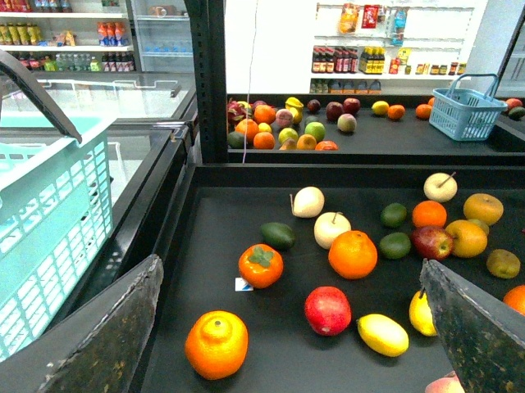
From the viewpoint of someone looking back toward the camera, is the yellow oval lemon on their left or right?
left
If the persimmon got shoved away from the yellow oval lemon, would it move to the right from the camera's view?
no
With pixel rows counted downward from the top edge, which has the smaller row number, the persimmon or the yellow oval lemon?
the persimmon
